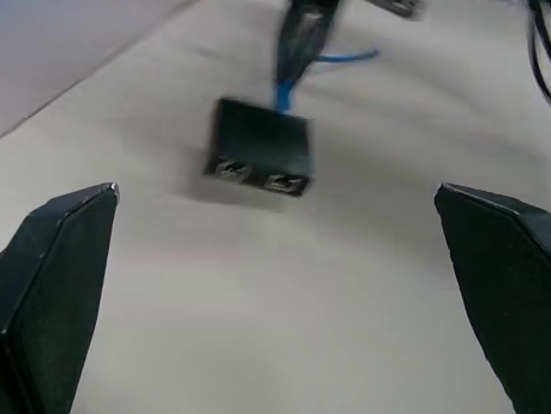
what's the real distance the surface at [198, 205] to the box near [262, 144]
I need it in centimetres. Best guess: 4.9 cm.
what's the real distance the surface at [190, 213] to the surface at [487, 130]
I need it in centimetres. Best guess: 24.3 cm.
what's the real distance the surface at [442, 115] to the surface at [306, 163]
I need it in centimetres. Best guess: 16.6 cm.
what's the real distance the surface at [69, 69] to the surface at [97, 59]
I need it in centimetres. Best guess: 2.6 cm.
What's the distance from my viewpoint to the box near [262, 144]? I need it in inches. 10.1 in from the camera.
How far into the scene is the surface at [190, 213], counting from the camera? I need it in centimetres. It's roughly 26.0 cm from the lens.
